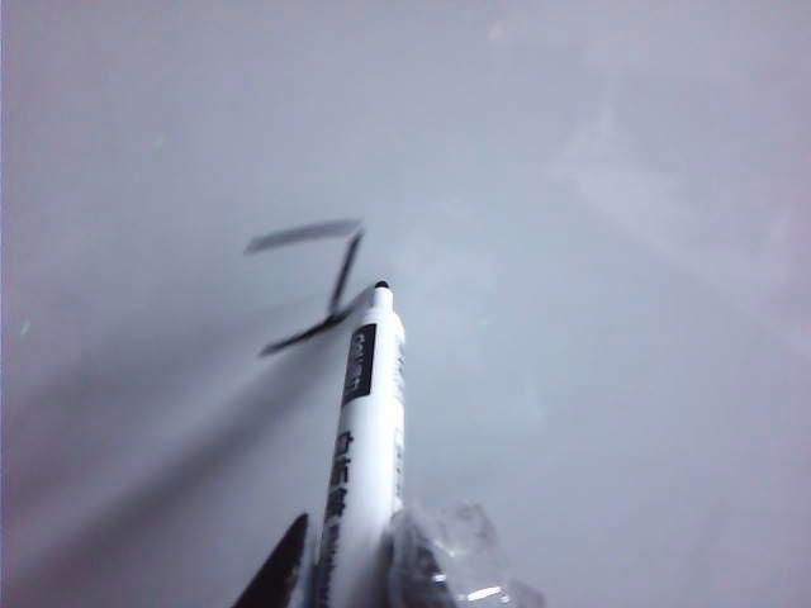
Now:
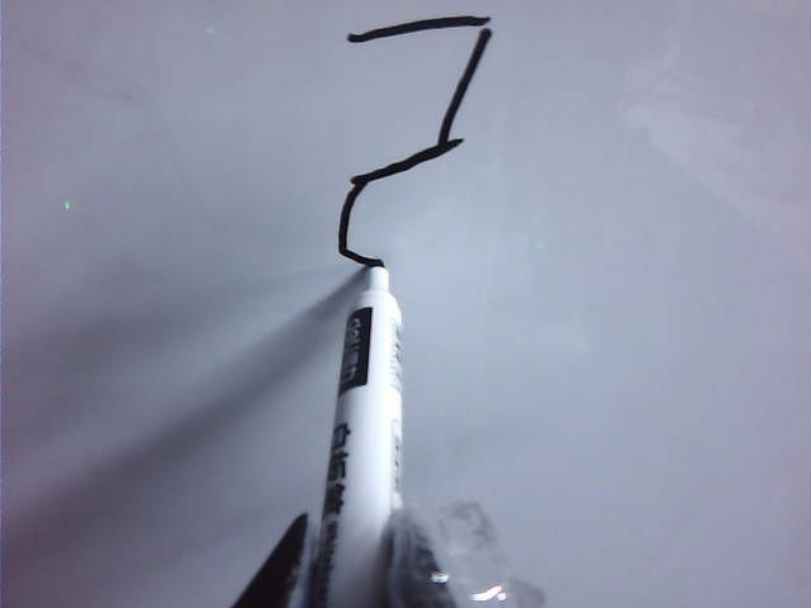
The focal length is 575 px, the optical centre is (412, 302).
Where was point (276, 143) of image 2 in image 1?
[206, 330]
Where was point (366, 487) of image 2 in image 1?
moved
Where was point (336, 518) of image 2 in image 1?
on the gripper
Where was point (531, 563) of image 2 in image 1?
out of view
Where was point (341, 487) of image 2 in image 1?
on the gripper
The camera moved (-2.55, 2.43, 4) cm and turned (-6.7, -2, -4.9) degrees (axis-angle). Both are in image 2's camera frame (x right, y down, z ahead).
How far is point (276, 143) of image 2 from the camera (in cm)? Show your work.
In image 1: (206, 330)
Lens distortion: small
Corrected for the turn = (206, 330) rotated by (6.7, 2, 4.9) degrees = (229, 246)
Disparity in y = 246 - 143 = 103 px
Pixels from centre = 246 - 302 = -56 px
Depth = (focal length * move down - pixels from centre * move ahead) / disparity = (575 * 2.43 - (-56) * 4) / 103 = (1397.25 - (-224)) / 103 = 1621.25 / 103 = 15.7 cm
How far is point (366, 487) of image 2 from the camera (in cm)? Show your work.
In image 1: it moved, so can't triangulate
Estimated depth ~ 10.7 cm
